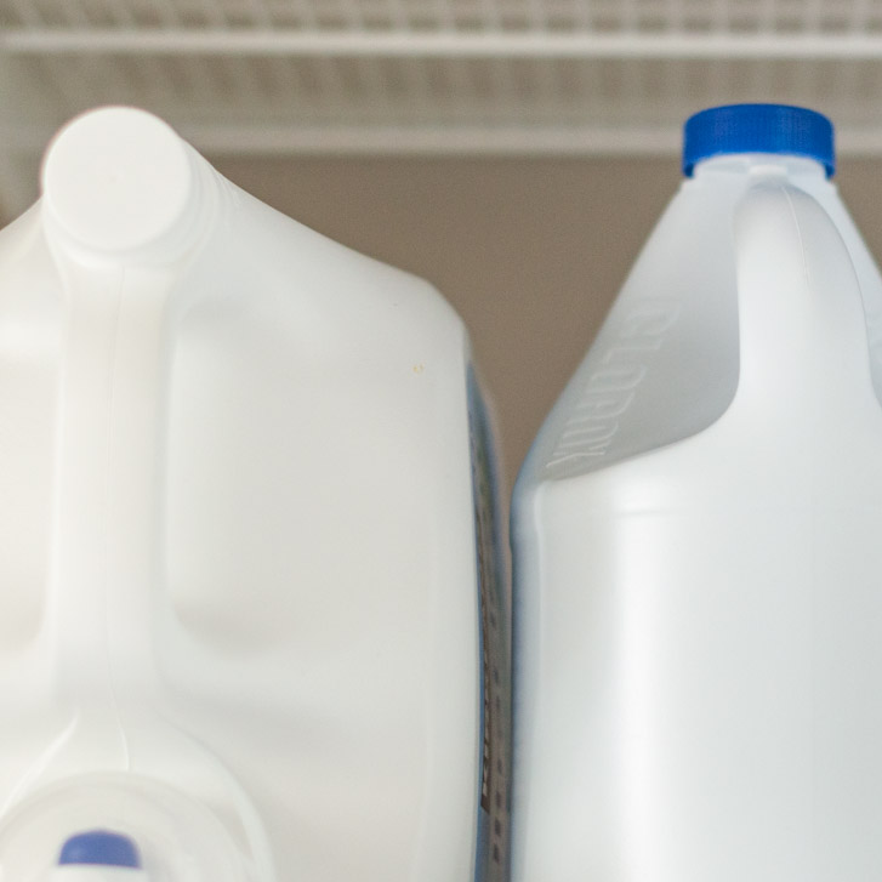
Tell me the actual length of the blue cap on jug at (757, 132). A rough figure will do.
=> 48 mm
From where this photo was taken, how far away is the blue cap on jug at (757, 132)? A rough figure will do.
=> 779 mm
